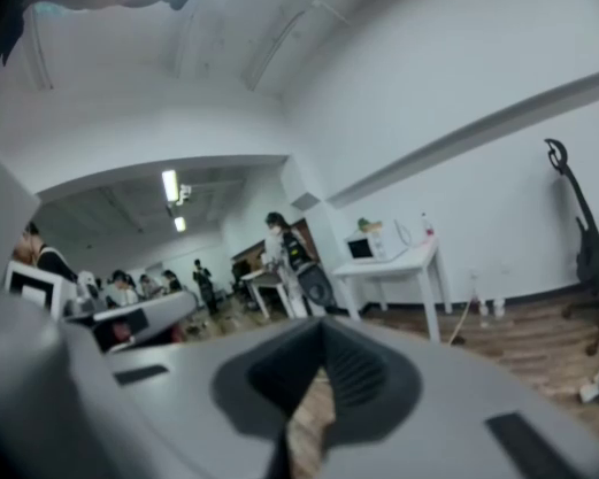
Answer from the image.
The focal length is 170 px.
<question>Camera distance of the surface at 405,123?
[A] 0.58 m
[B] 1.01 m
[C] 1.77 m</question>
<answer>B</answer>
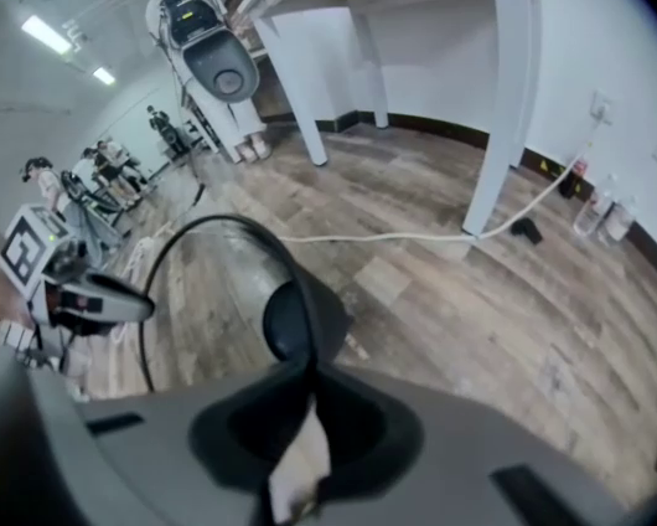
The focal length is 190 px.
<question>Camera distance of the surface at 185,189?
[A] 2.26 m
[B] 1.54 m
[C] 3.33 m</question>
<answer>B</answer>
